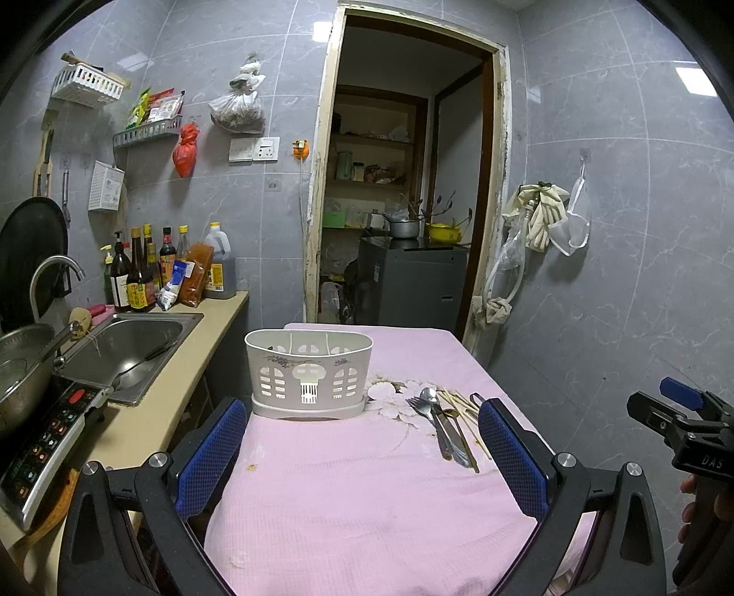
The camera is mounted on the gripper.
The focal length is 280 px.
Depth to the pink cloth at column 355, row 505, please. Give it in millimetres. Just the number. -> 279
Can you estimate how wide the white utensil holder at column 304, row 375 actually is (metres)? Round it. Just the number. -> 0.17
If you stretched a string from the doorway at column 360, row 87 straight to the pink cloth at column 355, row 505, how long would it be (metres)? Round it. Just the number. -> 2.43
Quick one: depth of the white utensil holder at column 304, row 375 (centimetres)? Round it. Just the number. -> 38
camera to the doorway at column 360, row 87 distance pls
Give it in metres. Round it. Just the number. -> 1.65
